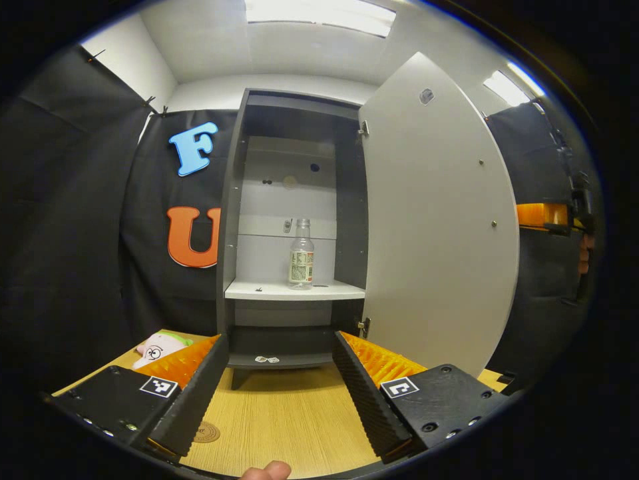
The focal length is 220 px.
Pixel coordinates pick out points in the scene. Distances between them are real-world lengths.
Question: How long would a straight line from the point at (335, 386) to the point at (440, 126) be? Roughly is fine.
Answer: The Euclidean distance from the point at (335, 386) to the point at (440, 126) measures 716 mm.

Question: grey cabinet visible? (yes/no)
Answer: Yes

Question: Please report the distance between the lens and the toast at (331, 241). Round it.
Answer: I can't tell, because I don't see any toast.

